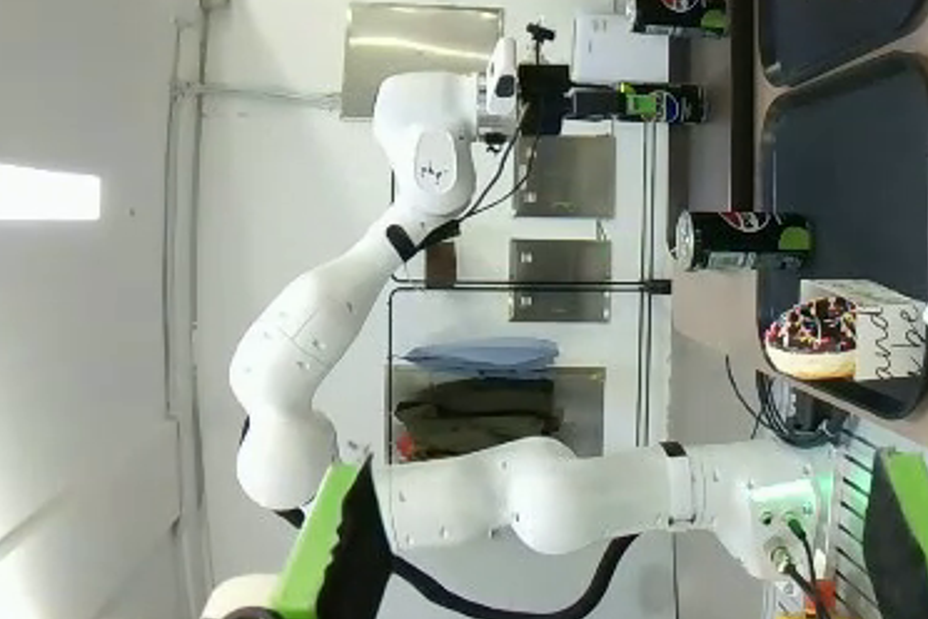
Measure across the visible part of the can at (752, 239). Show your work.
Physical span ≈ 12.5 cm
Opposite edges: (674, 239), (812, 239)
Apparent span = 812 - 674 = 138 px
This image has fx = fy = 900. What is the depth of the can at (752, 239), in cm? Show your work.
Depth = focal length · physical span / apparent span = 900 · 12.5 / 138 = 81.5 cm
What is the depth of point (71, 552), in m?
2.866
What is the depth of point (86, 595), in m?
2.931
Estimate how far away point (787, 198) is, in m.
0.865
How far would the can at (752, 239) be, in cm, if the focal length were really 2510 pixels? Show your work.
Depth = focal length · physical span / apparent span = 2510 · 12.5 / 138 = 227.4 cm
